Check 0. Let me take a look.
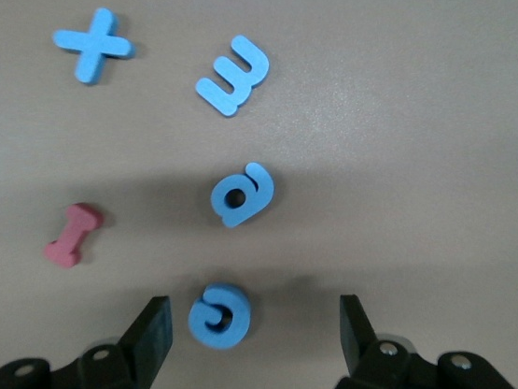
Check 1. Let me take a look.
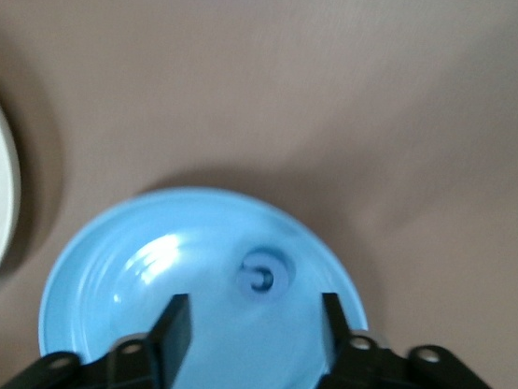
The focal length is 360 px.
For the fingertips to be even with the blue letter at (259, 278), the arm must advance 5.4 cm.
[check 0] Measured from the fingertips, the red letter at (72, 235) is 10.2 cm away.
